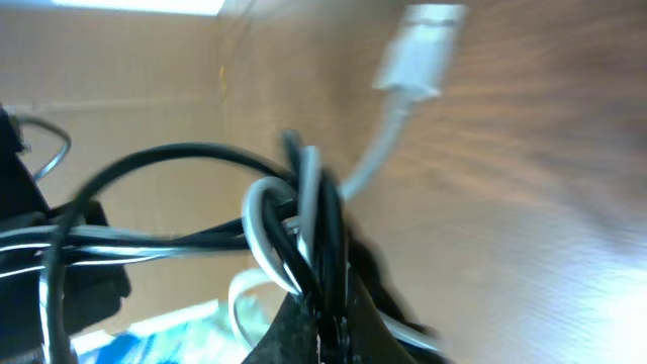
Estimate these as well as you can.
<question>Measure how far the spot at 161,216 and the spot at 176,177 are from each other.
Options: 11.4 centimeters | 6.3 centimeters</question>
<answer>11.4 centimeters</answer>
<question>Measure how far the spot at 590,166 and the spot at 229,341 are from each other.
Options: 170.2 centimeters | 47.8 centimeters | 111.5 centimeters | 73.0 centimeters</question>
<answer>111.5 centimeters</answer>
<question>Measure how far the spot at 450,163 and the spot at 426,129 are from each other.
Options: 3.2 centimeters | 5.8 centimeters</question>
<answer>3.2 centimeters</answer>
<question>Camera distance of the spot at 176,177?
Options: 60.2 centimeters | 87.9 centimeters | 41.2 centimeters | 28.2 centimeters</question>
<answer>87.9 centimeters</answer>
